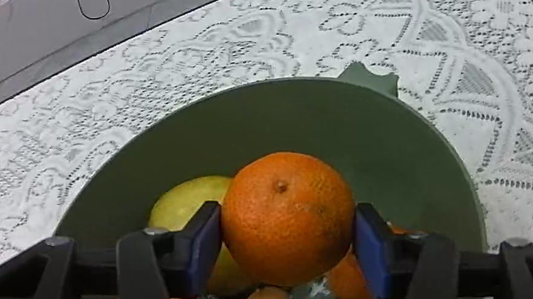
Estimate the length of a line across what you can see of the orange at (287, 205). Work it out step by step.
Actual size ≈ 4.1 cm
Edges: (287, 152), (287, 285)
Size in pixels = 285 - 152 = 133 px
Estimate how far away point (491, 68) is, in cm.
30.3
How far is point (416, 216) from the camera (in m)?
0.203
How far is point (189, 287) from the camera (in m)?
0.094
